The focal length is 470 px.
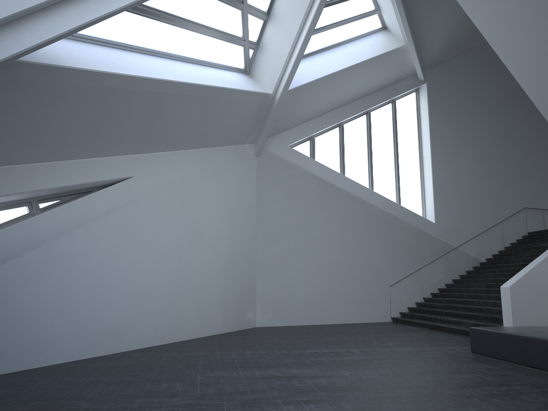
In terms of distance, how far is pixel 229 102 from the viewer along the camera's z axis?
489 inches

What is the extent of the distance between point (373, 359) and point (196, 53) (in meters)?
8.19

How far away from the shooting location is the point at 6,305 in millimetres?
7250

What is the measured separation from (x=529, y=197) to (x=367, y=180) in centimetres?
826

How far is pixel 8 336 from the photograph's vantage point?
724 centimetres

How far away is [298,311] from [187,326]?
5092 millimetres

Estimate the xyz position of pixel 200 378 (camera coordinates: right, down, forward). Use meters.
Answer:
(-1.04, 2.46, 6.77)

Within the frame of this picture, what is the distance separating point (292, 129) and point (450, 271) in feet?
27.7

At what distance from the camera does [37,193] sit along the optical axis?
843cm

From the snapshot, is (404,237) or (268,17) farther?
(404,237)

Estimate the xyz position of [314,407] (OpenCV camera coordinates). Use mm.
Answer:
(436, 2180, 5120)

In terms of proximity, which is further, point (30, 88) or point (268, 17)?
point (268, 17)

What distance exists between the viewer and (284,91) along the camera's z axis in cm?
1398

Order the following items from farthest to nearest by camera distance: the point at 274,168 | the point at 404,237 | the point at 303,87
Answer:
the point at 404,237 → the point at 274,168 → the point at 303,87

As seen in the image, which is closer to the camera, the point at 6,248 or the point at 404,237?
the point at 6,248

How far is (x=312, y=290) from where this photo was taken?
52.6 ft

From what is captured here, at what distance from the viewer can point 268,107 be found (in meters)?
14.7

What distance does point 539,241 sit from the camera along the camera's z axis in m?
18.5

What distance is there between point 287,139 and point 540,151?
1305 centimetres

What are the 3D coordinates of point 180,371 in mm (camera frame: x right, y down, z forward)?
(-1450, 2557, 7327)

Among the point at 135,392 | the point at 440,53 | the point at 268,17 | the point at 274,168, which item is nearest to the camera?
the point at 135,392

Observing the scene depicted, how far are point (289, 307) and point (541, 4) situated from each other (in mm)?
10735

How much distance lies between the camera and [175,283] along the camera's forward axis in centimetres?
1128
